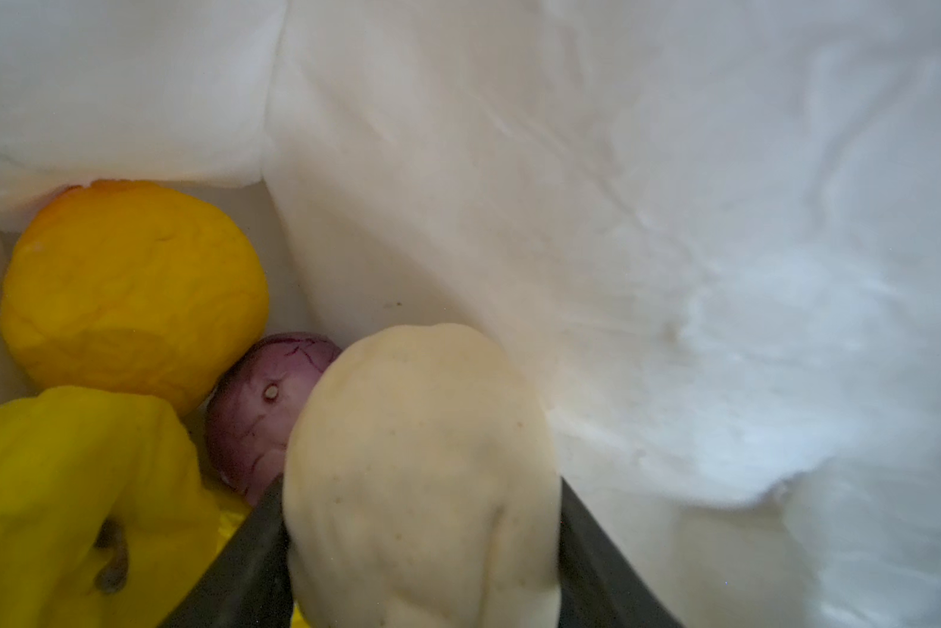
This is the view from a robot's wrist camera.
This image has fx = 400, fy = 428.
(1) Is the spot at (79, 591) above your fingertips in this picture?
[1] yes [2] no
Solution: 2
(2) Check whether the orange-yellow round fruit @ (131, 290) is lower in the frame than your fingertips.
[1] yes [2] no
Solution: 2
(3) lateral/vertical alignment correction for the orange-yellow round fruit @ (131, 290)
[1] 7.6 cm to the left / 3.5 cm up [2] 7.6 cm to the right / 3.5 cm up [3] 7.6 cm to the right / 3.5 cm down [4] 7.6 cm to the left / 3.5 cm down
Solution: 1
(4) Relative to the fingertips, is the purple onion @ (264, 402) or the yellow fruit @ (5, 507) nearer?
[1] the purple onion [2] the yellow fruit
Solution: 1
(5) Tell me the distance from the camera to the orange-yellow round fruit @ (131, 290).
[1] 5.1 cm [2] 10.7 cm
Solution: 2
